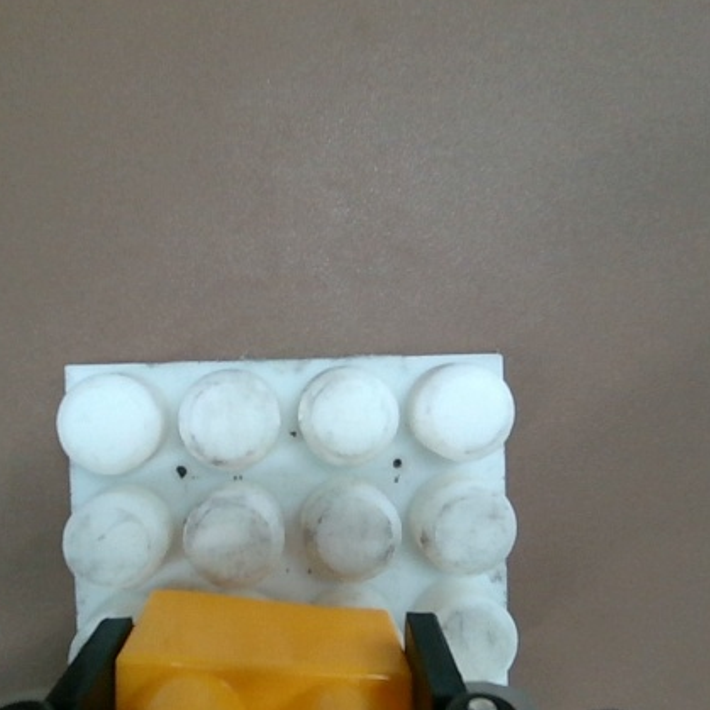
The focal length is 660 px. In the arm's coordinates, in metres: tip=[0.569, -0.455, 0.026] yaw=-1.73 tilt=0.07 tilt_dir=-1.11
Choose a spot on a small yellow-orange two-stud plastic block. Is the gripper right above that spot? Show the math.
Small yellow-orange two-stud plastic block: pixel (244, 697)
Going straight down, the gripper lands at: (270, 643)
Gap right in the image: about -0.005 m
Gap up in the image: about 0.002 m
Image right, in the arm's axes = (cos(yaw), sin(yaw)) = (cos(-1.73), sin(-1.73)) = (-0.159, -0.987)
Image up, in the arm's axes = (-sin(yaw), cos(yaw)) = (0.987, -0.159)
Move = gap right * image right + gap up * image up = -0.005 * (-0.159, -0.987) + 0.002 * (0.987, -0.159) = (0.003, 0.005) m
Goal = tip + move = (0.569, -0.455) + (0.003, 0.005) = (0.572, -0.450) m
Distance to move = sqrt(0.003^2 + 0.005^2) = 0.006 m
Lined up (within 0.02 m)? 0.006 < 0.02, so yes
